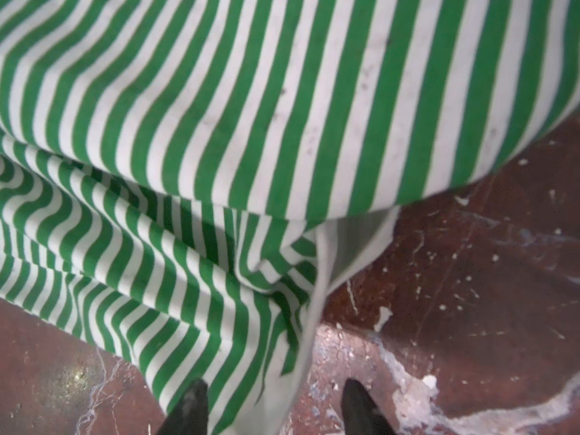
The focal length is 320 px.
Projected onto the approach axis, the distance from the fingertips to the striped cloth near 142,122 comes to 4.6cm.
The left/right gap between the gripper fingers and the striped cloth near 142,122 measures 4.1cm left.
